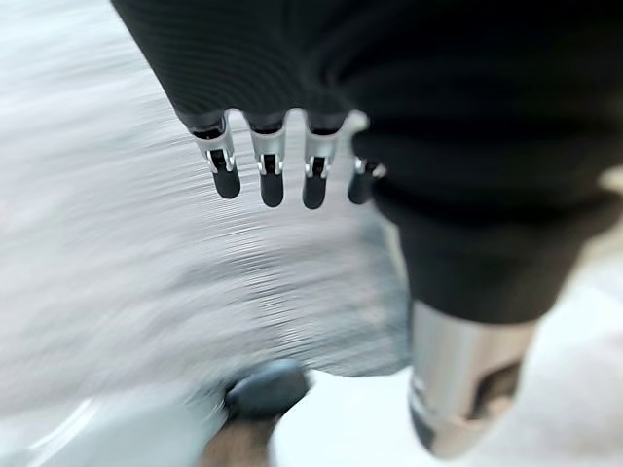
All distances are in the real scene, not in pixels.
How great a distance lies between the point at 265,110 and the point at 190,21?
0.072ft

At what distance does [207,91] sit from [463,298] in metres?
0.077

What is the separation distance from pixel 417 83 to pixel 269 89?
0.031 meters

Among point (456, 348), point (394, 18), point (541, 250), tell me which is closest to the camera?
point (394, 18)

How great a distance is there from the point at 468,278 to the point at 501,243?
1.8 centimetres

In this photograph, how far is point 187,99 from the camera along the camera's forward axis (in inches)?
2.74

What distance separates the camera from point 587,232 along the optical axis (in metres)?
0.067

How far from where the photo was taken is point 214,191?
18.15 inches

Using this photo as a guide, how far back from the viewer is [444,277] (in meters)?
0.073

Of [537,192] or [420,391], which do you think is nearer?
[537,192]

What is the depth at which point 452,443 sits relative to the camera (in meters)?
0.137

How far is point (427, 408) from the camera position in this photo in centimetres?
12.6

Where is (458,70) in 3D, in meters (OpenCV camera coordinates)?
(0.019, -0.024, 0.041)

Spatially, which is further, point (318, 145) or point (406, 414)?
point (406, 414)

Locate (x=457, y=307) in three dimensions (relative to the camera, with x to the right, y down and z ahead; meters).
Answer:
(0.037, 0.015, 0.081)

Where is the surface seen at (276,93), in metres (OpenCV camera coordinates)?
(-0.008, -0.032, 0.062)

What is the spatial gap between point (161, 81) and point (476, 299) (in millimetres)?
89

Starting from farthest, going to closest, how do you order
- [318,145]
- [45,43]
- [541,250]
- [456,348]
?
1. [45,43]
2. [318,145]
3. [456,348]
4. [541,250]

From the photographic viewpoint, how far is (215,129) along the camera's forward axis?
139mm

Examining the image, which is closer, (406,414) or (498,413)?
(498,413)

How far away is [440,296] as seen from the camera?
80mm

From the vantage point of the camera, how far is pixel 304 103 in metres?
0.065
